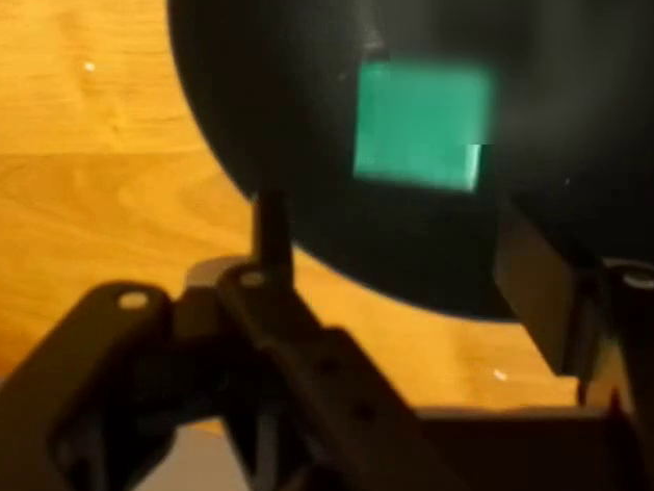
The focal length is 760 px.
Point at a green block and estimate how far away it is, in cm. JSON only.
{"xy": [425, 99], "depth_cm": 28.0}
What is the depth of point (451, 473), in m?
0.074
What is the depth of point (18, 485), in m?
0.082
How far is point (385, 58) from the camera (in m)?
0.286
